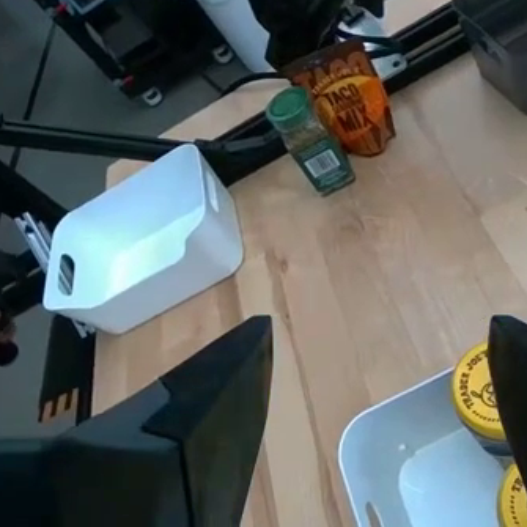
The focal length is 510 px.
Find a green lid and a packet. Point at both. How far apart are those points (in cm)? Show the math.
Green lid: pixel (290, 112), depth ≈ 44.9 cm
Packet: pixel (335, 71), depth ≈ 46.8 cm
Difference in the image plane ≈ 5.9 cm
Depth difference = 46.8 - 44.9 = 1.9 cm
Straight-line distance = √(difference in the image plane² + depth difference²) = √(5.9² + 1.9²) = 6.2 cm
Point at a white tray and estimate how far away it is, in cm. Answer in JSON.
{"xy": [422, 477], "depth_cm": 33.9}
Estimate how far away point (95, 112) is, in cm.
273.4
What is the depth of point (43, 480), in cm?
3.6
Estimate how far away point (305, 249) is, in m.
0.501
